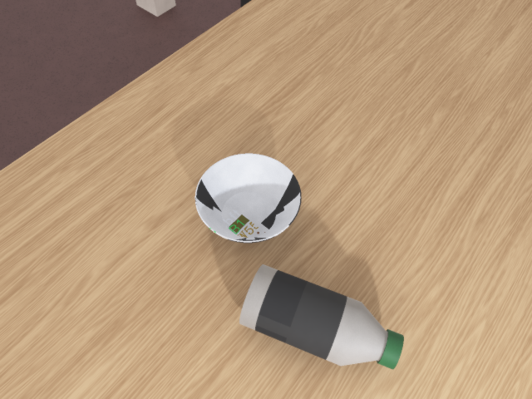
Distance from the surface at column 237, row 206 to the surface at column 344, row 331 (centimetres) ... 18
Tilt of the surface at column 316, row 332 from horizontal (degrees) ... 38
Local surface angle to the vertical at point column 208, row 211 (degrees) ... 33
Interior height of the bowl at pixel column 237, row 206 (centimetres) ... 4
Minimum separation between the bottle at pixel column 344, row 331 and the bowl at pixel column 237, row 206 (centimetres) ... 2
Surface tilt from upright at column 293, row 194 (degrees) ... 28
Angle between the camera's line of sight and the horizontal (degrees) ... 57
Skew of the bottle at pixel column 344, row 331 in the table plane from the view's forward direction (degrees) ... 70
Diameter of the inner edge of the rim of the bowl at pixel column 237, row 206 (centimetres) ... 11
